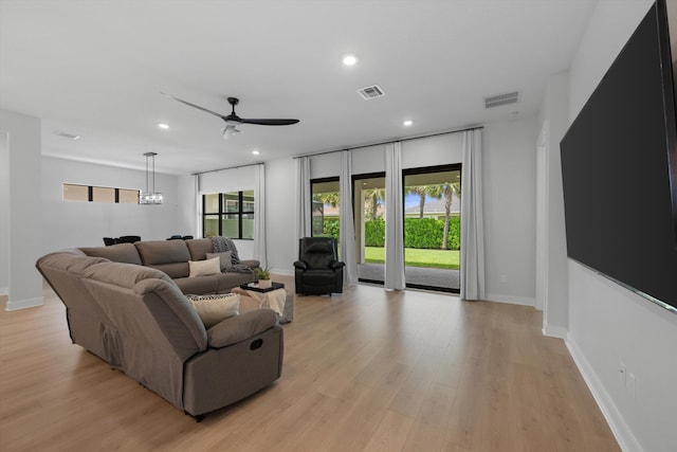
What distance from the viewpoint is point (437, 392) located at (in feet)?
7.65

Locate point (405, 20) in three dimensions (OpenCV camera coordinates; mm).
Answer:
(557, -1702, 2439)

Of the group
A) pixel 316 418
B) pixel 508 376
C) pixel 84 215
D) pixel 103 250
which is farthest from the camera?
pixel 84 215

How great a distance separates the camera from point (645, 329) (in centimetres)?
155

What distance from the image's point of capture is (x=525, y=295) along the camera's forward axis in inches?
187

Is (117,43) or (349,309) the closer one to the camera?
(117,43)

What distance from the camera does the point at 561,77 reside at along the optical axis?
10.8 ft

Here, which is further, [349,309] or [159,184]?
[159,184]

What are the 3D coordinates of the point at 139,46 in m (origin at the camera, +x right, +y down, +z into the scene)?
(-1.88, -1.70, 2.78)

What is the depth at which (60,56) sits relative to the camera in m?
2.99

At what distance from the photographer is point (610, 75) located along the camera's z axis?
1.48 metres

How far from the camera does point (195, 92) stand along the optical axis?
12.3 feet

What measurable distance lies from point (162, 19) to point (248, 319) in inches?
98.6

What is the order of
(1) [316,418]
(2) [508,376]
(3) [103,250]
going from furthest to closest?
(3) [103,250], (2) [508,376], (1) [316,418]

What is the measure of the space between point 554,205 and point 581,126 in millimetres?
1597

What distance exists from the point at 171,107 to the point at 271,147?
2.45m

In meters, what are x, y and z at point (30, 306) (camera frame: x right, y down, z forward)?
(-4.86, 1.27, 4.64)

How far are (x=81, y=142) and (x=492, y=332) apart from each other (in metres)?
8.22

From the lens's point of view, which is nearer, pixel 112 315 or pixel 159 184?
pixel 112 315

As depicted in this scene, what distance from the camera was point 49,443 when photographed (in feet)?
5.84

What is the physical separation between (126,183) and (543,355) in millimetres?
10582

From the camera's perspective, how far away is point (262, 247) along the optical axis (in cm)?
788

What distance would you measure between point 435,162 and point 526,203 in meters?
1.67
